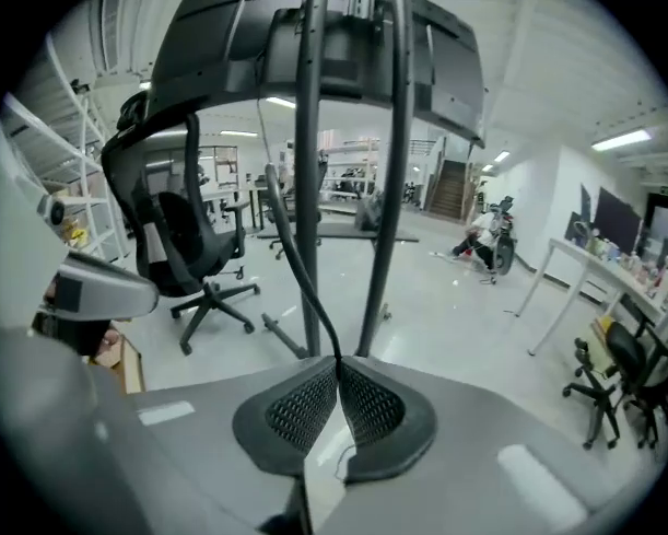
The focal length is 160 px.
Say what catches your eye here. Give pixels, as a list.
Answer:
- cable (302, 280)

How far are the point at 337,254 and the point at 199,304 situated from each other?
1416mm

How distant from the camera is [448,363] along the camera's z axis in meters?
0.678

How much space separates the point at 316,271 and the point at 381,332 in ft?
2.252

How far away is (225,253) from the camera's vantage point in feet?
2.275

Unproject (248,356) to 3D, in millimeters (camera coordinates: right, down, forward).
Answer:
(-436, 446, 730)

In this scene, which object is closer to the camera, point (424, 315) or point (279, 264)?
point (424, 315)

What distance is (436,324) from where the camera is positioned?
932 mm

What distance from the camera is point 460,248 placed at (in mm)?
1964

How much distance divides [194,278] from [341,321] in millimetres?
808

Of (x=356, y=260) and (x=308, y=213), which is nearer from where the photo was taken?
(x=308, y=213)

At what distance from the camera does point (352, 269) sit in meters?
1.589

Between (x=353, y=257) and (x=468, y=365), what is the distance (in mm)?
1431

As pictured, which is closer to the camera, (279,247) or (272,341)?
(272,341)

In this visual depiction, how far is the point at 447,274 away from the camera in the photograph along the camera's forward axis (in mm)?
1547

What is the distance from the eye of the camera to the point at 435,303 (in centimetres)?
112.1

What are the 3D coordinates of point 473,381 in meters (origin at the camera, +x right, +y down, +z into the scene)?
(0.690, 0.558, 0.562)

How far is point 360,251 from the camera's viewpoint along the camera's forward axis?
201.9 centimetres
